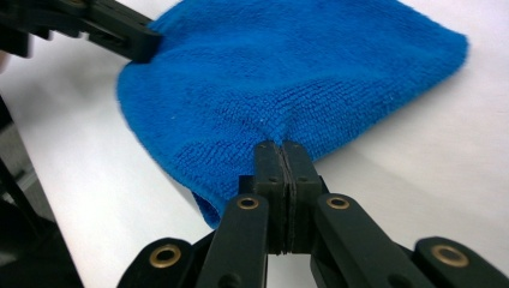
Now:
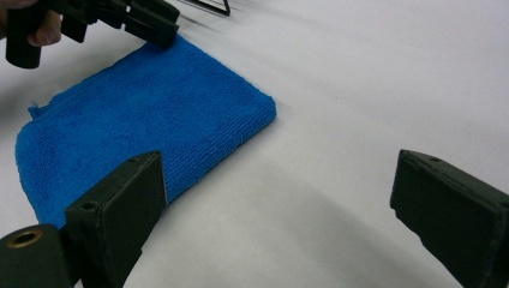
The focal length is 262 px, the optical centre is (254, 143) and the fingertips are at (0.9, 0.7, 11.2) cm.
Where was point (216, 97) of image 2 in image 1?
[374, 36]
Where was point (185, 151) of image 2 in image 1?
[352, 94]
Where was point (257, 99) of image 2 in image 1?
[444, 39]
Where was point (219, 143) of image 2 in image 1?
[397, 91]
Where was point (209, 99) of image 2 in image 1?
[362, 38]
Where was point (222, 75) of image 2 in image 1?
[379, 4]
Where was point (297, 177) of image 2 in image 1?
out of view
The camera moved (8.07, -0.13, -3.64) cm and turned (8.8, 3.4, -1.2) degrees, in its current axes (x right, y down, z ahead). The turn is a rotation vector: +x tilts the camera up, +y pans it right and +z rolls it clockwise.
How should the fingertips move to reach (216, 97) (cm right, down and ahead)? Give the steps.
Match in image 1: (374, 36)
Lens distortion: small
Without the rotation = (374, 36) rotated by (-8.8, -3.4, 1.2) degrees = (352, 85)
Shift in x = 352 - 216 = 136 px
Pixels from centre = 352 - 254 = 98 px
Depth = (focal length * move right - pixels from centre * move ahead) / shift = (262 * 8.07 - 98 * (-3.64)) / 136 = (2114.34 - (-356.72)) / 136 = 2471.06 / 136 = 18.2 cm
Right of the camera = (x - centre x) * depth / focal length = (216 - 254) * 18.2 / 262 = -2.6 cm
Down from the camera = (y - centre y) * depth / focal length = (97 - 143) * 18.2 / 262 = -3.2 cm
From the fingertips = (right, down, depth) - fingertips = (-2.6, -3.2, 18.2) - (0.9, 0.7, 11.2) = (-3.5, -3.9, 7.0) cm
Is that point where the fingertips would close? no
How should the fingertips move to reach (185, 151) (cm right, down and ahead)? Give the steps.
Match in image 1: (352, 94)
Lens distortion: small
Without the rotation = (352, 94) rotated by (-8.8, -3.4, 1.2) degrees = (334, 137)
Shift in x = 334 - 185 = 149 px
Pixels from centre = 334 - 254 = 80 px
Depth = (focal length * move right - pixels from centre * move ahead) / shift = (262 * 8.07 - 80 * (-3.64)) / 149 = (2114.34 - (-291.2)) / 149 = 2405.54 / 149 = 16.1 cm
Right of the camera = (x - centre x) * depth / focal length = (185 - 254) * 16.1 / 262 = -4.2 cm
Down from the camera = (y - centre y) * depth / focal length = (151 - 143) * 16.1 / 262 = 0.5 cm
From the fingertips = (right, down, depth) - fingertips = (-4.2, 0.5, 16.1) - (0.9, 0.7, 11.2) = (-5.1, -0.2, 4.9) cm
Is that point where the fingertips would close? no
